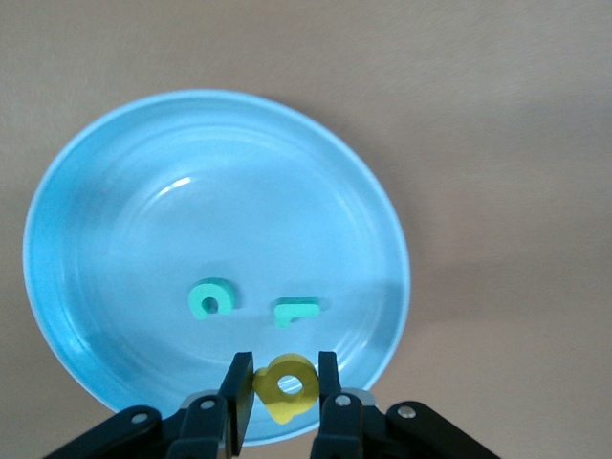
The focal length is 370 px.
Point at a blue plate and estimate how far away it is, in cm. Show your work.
Pixel: (211, 183)
Endpoints: (24, 272), (399, 224)
Apparent size = sqrt((399 - 24)^2 + (272 - 224)^2) = 378 px
Real size: about 19.0 cm
Distance from the camera = focal length * real size / apparent size = 370 * 19.0 / 378 = 18.6 cm
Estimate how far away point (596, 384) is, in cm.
22.8
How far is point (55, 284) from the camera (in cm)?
19.9
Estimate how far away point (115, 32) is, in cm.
17.8
